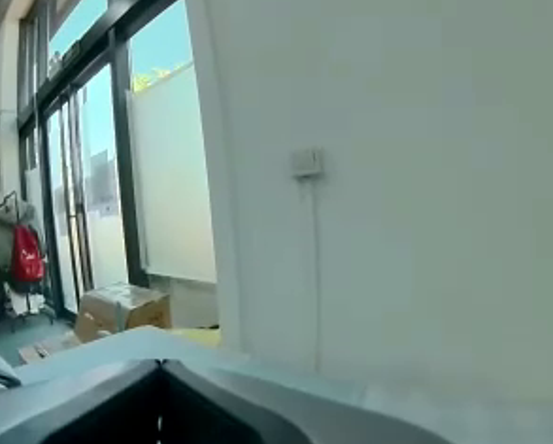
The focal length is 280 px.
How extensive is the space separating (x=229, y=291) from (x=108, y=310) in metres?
0.74

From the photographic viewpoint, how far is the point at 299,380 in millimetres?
602

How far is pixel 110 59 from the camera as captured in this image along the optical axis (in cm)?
171.9

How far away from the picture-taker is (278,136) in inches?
37.71

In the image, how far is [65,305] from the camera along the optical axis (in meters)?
2.45

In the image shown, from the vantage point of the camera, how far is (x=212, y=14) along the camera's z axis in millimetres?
1022

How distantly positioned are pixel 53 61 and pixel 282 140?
9.355ft

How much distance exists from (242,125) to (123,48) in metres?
1.55

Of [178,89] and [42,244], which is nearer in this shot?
[178,89]

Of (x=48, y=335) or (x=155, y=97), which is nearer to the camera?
(x=155, y=97)

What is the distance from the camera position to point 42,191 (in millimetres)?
2420

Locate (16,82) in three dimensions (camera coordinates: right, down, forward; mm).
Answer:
(-3543, -2134, 2662)

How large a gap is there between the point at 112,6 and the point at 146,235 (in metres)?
1.76

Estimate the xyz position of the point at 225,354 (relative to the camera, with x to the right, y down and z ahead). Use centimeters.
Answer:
(-12.0, 35.7, 72.6)

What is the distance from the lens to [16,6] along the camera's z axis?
232.7 centimetres

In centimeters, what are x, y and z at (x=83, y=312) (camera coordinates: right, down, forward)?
(-108.2, 55.3, 134.6)

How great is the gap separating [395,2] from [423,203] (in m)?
0.57

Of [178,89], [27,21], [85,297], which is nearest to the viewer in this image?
[85,297]

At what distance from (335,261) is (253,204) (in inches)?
12.98

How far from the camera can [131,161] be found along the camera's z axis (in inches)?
71.08

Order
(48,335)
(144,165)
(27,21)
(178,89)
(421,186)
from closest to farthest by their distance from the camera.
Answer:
1. (421,186)
2. (178,89)
3. (144,165)
4. (48,335)
5. (27,21)

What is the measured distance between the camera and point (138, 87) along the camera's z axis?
175.1 centimetres

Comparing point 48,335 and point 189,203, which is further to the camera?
point 48,335
